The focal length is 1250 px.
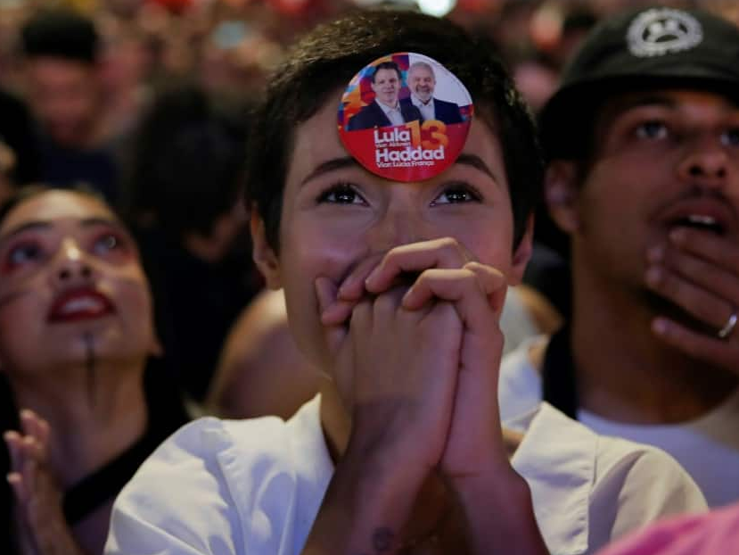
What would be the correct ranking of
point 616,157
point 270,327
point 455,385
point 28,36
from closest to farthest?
point 455,385 < point 616,157 < point 270,327 < point 28,36

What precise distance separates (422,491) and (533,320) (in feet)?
4.78

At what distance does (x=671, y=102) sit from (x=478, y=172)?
0.82m

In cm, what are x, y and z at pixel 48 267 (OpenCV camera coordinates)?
(-65, -2, 255)

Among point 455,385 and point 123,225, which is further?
point 123,225

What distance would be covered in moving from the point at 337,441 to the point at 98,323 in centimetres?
83

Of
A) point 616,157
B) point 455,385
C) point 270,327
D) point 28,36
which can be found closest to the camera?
point 455,385

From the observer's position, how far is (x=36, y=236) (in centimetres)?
260

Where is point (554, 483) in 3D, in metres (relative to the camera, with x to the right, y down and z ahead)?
(0.27, 0.29, 1.79)

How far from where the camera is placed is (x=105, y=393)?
255 cm

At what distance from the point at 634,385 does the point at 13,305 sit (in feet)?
4.11

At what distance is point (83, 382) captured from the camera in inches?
99.9

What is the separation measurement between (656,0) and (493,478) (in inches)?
304

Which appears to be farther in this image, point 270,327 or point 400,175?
point 270,327

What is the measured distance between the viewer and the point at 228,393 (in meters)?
3.25

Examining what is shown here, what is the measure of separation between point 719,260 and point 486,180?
73 centimetres

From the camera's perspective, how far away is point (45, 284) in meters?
2.51

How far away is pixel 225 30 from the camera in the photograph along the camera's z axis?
797cm

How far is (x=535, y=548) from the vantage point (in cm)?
152

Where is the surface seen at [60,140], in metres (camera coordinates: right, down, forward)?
(-1.33, -0.59, 5.40)

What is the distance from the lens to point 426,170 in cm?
166

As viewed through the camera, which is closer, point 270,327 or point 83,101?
point 270,327

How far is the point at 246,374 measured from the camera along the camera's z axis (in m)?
3.22
